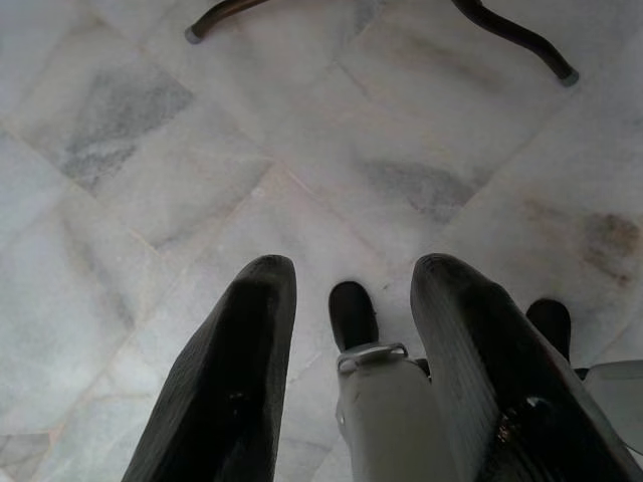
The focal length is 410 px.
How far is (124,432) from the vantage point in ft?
2.256

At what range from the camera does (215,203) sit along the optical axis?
691 mm

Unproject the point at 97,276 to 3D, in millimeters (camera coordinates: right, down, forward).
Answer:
(-394, 60, 699)

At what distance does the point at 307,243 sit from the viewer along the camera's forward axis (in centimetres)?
68.0

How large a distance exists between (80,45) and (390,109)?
1.849 ft

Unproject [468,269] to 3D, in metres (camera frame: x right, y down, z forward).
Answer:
(0.030, 0.006, 0.086)

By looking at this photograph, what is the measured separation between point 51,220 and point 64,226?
0.027 m

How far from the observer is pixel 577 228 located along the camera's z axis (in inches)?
25.93

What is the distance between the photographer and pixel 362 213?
2.222 ft

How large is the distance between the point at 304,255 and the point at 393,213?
0.162 metres

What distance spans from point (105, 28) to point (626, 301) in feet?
3.283

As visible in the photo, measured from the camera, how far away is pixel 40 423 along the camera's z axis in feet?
2.289

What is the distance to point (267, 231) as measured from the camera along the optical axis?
684 mm

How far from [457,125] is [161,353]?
0.629 metres

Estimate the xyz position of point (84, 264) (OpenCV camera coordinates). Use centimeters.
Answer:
(-41.8, 4.0, 70.2)

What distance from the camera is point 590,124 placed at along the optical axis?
664 millimetres

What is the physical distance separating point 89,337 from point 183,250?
0.223m

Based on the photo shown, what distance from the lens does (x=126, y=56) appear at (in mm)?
715
